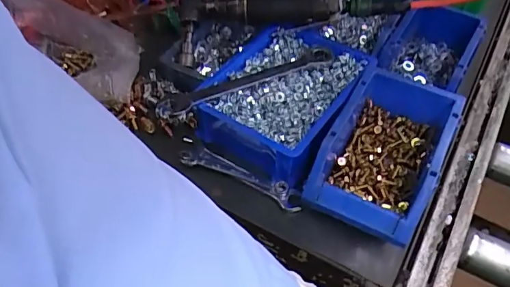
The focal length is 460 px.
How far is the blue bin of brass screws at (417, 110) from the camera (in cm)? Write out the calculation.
Edge pixels: (415, 82), (355, 227)
Real span ≈ 16.9 cm
Span in the image = √((415 − 355)² + (227 − 82)²) = 157 px
Depth = focal length × real span ÷ span in the image = 460 × 16.9 ÷ 157 = 49.5 cm
